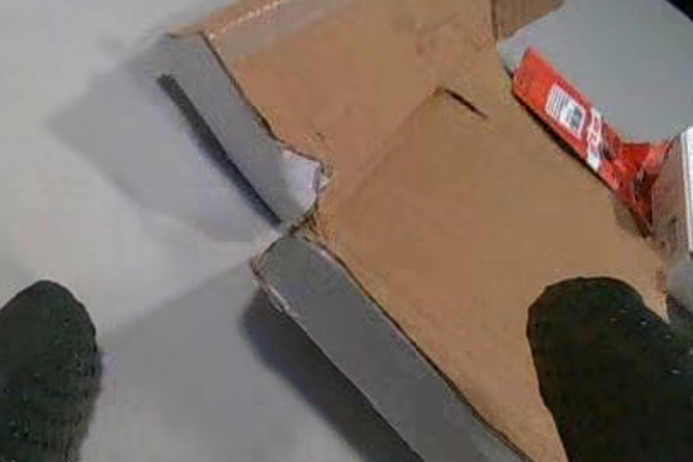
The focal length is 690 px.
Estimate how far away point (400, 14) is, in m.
0.210
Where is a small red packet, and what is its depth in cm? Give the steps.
Position in the image: (630, 166)
Opposite edges: (526, 51), (652, 181)
Size in the image = √((652 − 526)² + (181 − 51)²) = 181 px
Actual size ≈ 7.5 cm
Depth = focal length × actual size ÷ size in the image = 690 × 7.5 ÷ 181 = 28.6 cm
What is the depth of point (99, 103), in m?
0.147
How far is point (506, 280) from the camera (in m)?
0.176
